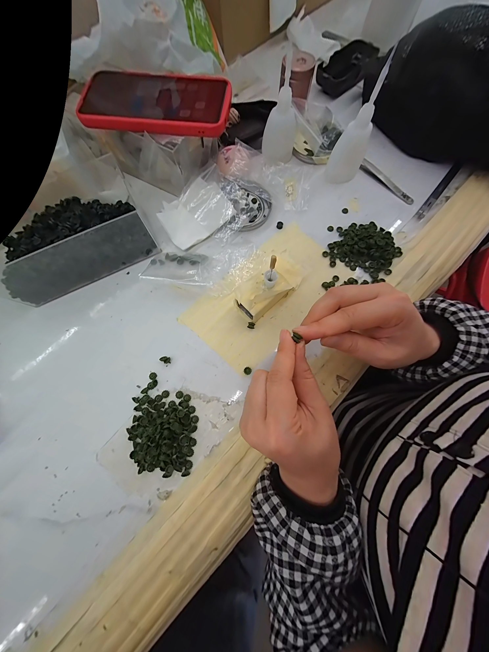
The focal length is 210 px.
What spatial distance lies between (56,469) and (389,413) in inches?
15.27

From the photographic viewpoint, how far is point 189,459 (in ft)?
0.72

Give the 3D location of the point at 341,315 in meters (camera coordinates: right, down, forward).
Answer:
(0.077, -0.008, 0.169)

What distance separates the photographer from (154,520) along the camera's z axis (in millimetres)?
205

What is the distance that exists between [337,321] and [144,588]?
0.930ft

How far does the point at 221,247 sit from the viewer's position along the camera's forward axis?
282 millimetres

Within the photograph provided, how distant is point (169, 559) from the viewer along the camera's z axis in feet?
0.63

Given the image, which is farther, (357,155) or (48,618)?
(357,155)

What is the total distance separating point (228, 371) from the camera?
242mm

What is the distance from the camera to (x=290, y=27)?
39.6 cm

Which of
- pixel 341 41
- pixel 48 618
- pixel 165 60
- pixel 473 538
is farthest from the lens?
pixel 341 41

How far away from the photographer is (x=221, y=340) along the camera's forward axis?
0.25 meters

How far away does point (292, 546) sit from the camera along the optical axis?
0.522 ft

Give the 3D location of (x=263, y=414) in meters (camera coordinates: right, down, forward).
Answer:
(0.014, 0.065, 0.155)

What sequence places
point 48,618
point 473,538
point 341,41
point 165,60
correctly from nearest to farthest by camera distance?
point 473,538, point 48,618, point 165,60, point 341,41

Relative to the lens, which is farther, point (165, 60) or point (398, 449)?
point (165, 60)

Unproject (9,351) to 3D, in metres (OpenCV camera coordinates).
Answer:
(-0.277, 0.030, 0.251)

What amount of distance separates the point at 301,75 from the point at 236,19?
0.19m

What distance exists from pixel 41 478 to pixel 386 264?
1.486 feet

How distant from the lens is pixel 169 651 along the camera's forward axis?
22.6cm

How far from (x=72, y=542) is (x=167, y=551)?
0.09 meters

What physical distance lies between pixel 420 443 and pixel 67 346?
0.38 meters

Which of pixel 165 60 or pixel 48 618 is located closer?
pixel 48 618
